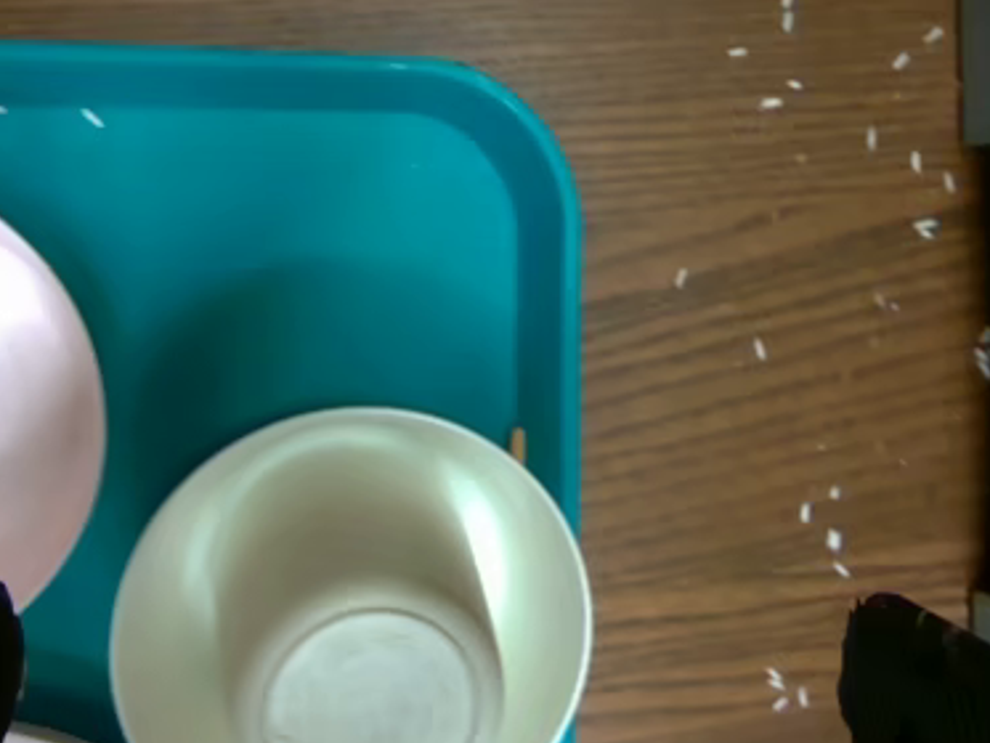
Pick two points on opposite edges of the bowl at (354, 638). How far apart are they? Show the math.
Real size ≈ 11.7 cm
Opposite edges: (118, 603), (590, 603)
Size in the image = 590 − 118 = 472 px
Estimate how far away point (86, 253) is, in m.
0.246
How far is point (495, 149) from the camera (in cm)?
25.3
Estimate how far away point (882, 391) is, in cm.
28.7
